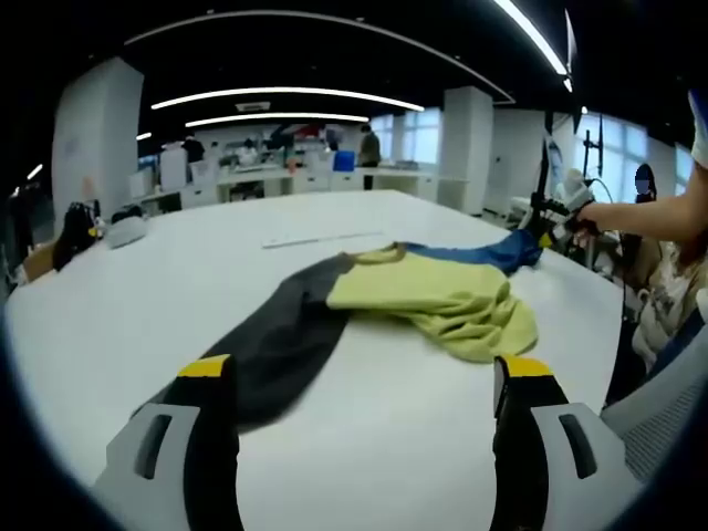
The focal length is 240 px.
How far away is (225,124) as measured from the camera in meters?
4.321

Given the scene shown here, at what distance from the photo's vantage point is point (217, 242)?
48.8cm

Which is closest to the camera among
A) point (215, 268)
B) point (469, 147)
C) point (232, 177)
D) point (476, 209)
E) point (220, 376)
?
point (220, 376)

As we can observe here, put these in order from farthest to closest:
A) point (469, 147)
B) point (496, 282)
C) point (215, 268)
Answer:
1. point (469, 147)
2. point (215, 268)
3. point (496, 282)

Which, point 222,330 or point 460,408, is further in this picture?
point 222,330

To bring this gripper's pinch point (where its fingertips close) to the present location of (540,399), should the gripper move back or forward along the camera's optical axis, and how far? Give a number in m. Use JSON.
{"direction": "back", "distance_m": 0.068}

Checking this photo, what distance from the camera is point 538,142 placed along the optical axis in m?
3.025

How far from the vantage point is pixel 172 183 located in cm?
167.1

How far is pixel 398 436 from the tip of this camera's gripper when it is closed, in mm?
93

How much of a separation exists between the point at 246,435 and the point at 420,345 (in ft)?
0.644

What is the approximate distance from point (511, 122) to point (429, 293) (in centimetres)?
510.8

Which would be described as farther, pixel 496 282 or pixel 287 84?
pixel 287 84

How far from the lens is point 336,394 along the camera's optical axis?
0.182 m

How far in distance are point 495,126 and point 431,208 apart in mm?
4572

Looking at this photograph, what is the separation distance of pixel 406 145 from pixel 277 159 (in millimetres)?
3161

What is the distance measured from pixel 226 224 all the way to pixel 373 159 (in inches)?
155.47

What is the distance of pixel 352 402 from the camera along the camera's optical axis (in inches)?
6.89

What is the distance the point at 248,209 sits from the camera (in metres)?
0.791

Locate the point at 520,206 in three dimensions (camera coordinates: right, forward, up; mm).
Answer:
(1531, 1872, 537)

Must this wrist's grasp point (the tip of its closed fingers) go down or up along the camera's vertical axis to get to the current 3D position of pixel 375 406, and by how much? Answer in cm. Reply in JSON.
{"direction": "down", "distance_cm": 7.2}

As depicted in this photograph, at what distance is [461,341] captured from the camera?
0.749 feet

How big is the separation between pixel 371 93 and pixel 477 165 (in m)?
2.892

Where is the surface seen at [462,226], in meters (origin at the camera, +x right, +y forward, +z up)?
(0.320, 0.702, 0.113)

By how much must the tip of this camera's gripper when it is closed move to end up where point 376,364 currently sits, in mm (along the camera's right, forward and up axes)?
(16, 92, -51)

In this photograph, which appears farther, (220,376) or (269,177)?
(269,177)

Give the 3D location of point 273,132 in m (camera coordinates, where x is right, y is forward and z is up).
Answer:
(-2.229, 4.902, 3.215)

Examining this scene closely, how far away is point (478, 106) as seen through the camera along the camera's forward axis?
3.272 meters
